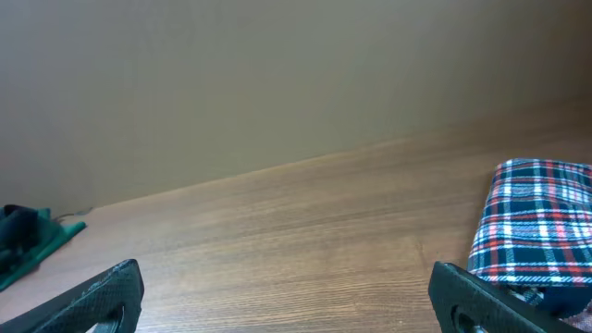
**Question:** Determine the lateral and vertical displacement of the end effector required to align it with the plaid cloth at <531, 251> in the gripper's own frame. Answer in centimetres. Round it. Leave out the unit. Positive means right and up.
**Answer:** (+20, -10)

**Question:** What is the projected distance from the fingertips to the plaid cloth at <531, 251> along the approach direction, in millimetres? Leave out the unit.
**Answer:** 129

